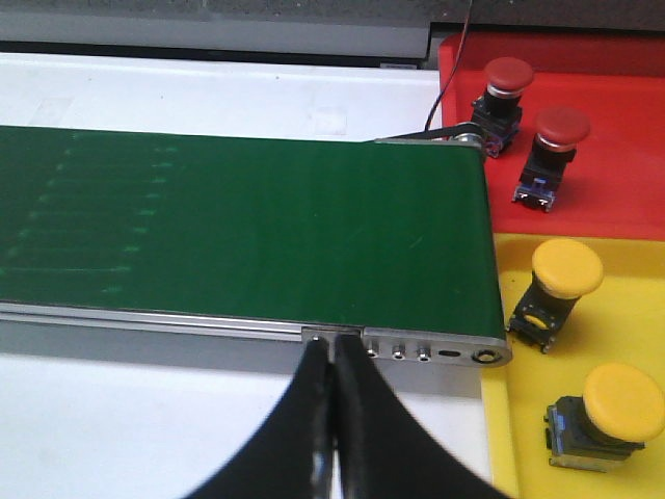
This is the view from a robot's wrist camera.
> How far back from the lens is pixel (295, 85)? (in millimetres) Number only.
528
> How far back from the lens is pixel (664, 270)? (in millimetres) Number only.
365
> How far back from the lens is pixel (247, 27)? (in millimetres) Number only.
530
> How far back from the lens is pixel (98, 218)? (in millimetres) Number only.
333
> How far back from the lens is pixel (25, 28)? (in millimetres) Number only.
562
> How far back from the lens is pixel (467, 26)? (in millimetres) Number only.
484
